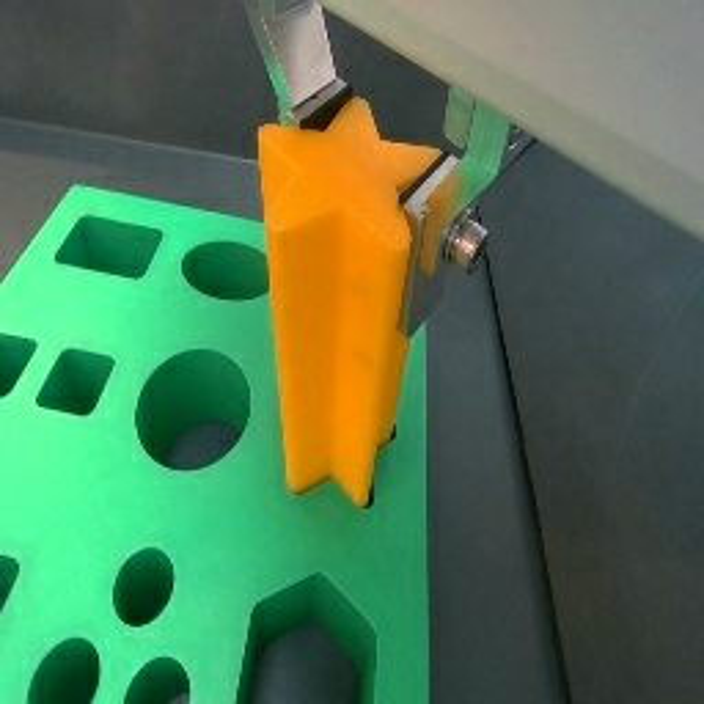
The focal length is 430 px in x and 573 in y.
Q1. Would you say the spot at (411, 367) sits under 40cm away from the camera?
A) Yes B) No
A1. A) Yes

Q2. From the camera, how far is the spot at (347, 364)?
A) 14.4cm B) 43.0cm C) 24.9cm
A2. A) 14.4cm

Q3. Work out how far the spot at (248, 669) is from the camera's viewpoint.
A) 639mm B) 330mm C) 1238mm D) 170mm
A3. D) 170mm

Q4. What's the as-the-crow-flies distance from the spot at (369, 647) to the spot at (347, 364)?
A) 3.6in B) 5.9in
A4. A) 3.6in

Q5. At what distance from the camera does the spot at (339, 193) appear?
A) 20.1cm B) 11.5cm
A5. B) 11.5cm

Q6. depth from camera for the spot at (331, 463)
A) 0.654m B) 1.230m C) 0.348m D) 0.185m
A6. D) 0.185m

